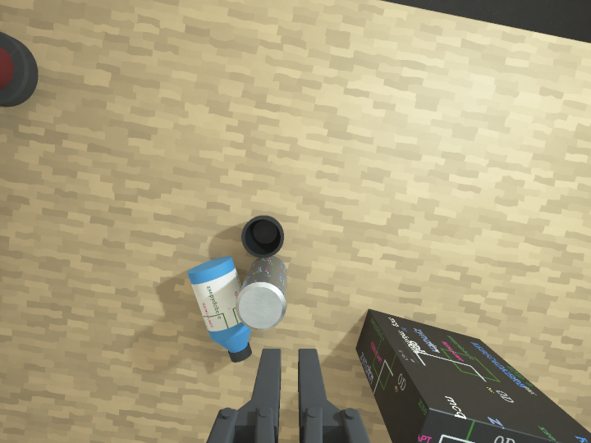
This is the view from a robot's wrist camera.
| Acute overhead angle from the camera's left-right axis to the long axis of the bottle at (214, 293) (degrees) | 73 |
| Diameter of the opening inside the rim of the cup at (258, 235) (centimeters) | 4.5 |
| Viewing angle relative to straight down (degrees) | 7 |
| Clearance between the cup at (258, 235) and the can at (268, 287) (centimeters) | 0.6 |
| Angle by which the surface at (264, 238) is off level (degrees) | 1 |
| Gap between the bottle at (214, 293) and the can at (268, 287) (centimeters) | 1.0 |
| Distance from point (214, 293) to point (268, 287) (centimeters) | 10.7 |
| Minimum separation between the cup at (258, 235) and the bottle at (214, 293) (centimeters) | 2.7 |
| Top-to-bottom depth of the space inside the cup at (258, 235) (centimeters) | 4.3 |
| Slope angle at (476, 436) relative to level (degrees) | 0 |
